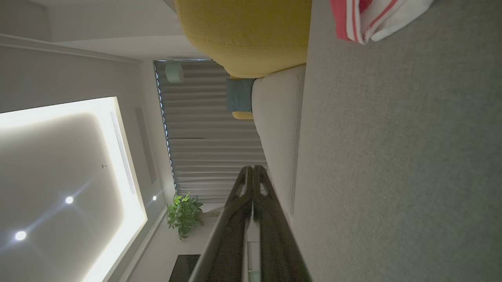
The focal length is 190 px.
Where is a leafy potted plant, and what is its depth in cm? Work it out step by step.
Location: (184, 213)
Edge pixels: (168, 225), (198, 202)
Span in the image = sqrt((198 - 168)^2 + (225 - 202)^2) = 38 px
Real span ≈ 71.4 cm
Depth = focal length * real span / span in the image = 190 * 71.4 / 38 = 357.0 cm
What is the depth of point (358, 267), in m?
0.198
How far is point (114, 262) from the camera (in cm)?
274.9
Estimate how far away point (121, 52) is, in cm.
241.4
